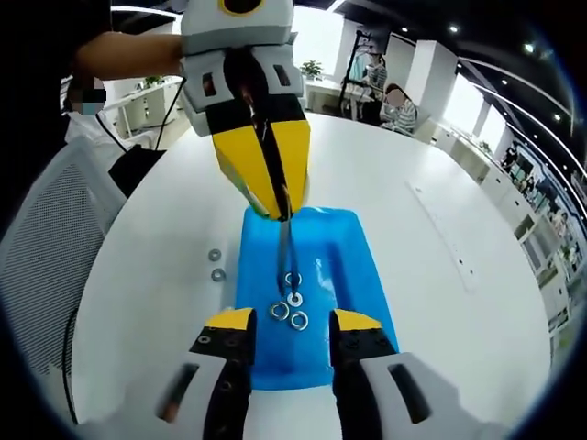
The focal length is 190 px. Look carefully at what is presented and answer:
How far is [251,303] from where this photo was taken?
17.8 cm

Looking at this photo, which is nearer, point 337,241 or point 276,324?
point 276,324

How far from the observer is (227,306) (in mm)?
173

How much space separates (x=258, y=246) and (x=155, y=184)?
9.43 inches

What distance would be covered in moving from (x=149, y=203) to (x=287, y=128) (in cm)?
28.1

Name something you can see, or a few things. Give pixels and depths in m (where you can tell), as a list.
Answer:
- tweezers (285,242)
- container (321,238): 0.235 m
- washer (292,278)

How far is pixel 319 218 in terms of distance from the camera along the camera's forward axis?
0.216m

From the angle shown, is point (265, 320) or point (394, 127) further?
point (394, 127)

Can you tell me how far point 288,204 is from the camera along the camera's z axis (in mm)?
88

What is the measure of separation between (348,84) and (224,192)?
2129mm

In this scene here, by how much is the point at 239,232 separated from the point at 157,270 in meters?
0.117

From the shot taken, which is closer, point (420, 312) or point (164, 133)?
point (420, 312)

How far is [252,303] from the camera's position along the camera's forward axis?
0.178 m

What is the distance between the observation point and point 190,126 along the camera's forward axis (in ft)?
7.757

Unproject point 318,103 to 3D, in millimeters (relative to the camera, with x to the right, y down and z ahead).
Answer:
(367, -1822, 2491)

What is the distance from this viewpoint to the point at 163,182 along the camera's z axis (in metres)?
0.288

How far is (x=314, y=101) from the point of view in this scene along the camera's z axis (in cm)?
252.7

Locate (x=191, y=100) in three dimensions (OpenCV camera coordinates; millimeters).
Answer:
(-58, -70, 81)
